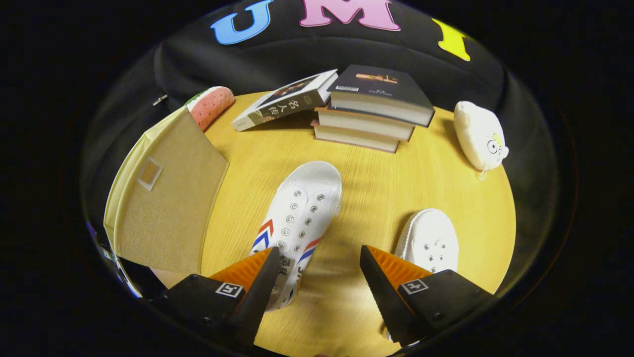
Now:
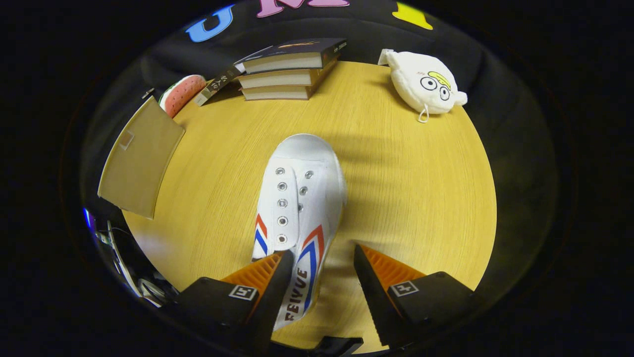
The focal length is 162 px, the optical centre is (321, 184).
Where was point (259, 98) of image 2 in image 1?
[335, 140]
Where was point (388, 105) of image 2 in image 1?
[456, 162]
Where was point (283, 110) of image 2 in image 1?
[374, 162]
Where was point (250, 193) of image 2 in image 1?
hidden
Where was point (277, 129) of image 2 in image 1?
[378, 187]
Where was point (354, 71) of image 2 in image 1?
hidden
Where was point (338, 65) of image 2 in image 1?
hidden
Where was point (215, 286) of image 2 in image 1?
on the gripper
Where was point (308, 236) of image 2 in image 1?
moved
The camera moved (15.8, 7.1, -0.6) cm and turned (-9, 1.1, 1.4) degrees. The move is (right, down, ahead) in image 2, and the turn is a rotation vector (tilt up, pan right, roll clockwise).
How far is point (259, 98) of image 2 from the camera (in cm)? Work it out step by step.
Same point in image 1: (335, 140)
Lens distortion: too large to triangulate
Depth ≈ 29.4 cm
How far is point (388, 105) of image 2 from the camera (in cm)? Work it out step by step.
Same point in image 1: (456, 162)
Lens distortion: too large to triangulate
Depth ≈ 25.6 cm
